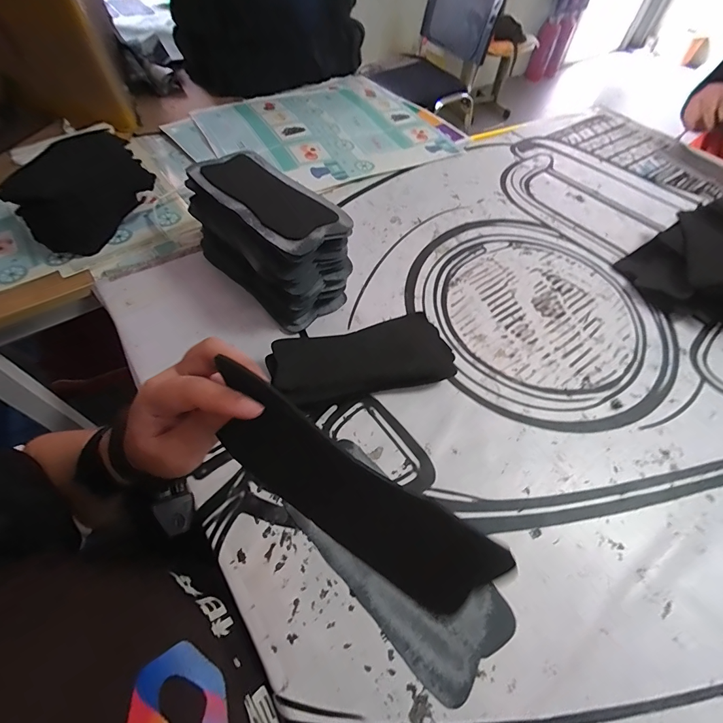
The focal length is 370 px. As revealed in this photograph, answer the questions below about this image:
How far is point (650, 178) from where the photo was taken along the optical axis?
758 millimetres

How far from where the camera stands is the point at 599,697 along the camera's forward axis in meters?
0.302

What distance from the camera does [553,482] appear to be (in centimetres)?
40.0

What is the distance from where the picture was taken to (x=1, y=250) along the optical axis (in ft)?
1.978

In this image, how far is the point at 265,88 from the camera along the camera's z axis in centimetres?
86.8

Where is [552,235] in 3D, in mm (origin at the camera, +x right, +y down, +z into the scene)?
(326, -215, 632)

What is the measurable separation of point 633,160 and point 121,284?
1.021m

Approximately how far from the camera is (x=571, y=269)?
0.586 metres

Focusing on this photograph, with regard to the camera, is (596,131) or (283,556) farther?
(596,131)

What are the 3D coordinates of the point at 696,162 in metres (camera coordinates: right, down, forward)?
(0.729, -0.433, 0.803)

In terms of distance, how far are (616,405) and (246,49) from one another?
93.2 cm

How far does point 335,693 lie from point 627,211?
0.842 meters

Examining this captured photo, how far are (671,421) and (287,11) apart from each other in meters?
0.977

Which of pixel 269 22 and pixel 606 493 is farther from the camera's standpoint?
pixel 269 22

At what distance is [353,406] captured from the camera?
436 mm

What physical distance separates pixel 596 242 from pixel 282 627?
0.706 meters

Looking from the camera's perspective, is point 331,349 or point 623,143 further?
point 623,143

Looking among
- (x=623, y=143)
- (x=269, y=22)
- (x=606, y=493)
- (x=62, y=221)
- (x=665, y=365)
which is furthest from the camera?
(x=623, y=143)

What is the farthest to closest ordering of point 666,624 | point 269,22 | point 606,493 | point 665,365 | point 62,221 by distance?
point 269,22 > point 62,221 > point 665,365 > point 606,493 > point 666,624

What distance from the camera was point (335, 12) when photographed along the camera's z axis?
80.2 centimetres

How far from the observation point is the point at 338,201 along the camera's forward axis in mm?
663

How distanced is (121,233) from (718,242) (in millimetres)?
906

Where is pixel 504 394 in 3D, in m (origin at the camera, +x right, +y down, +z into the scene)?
(0.177, 0.041, 0.456)
